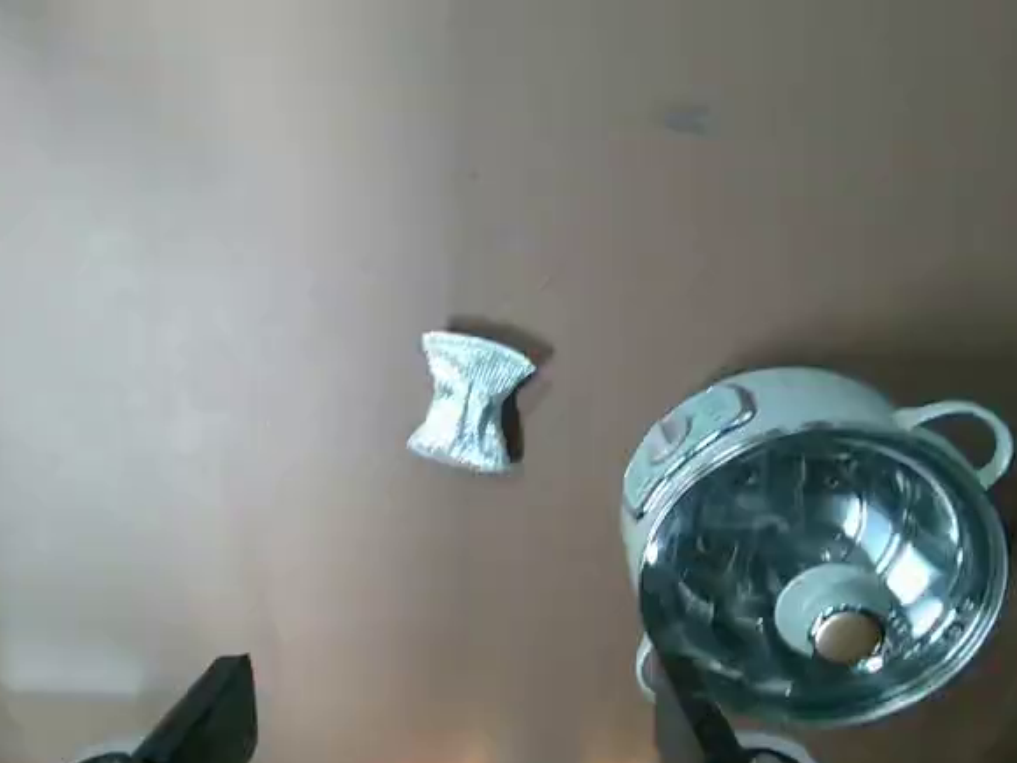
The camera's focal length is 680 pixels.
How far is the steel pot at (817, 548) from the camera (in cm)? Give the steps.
Real size ≈ 26.3 cm
Edges: (804, 721), (822, 370)
Apparent size = √((822 - 804)² + (721 - 370)²) = 351 px
Distance = focal length · real size / apparent size = 680 · 26.3 / 351 = 51.0 cm
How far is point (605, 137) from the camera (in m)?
0.505
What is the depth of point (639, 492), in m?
0.499
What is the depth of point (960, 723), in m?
0.647
